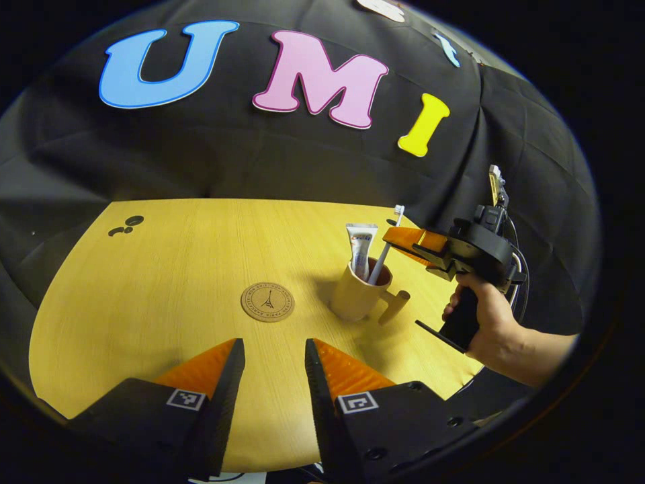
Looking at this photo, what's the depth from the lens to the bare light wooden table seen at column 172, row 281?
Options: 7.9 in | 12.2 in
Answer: 12.2 in
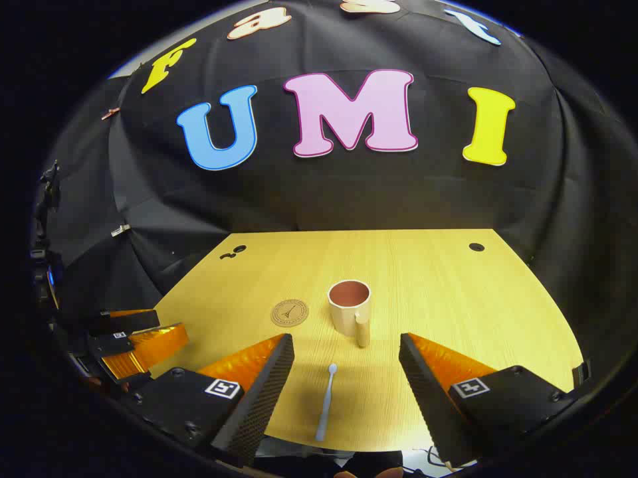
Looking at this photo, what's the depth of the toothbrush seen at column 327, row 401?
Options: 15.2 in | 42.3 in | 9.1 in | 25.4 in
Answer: 9.1 in
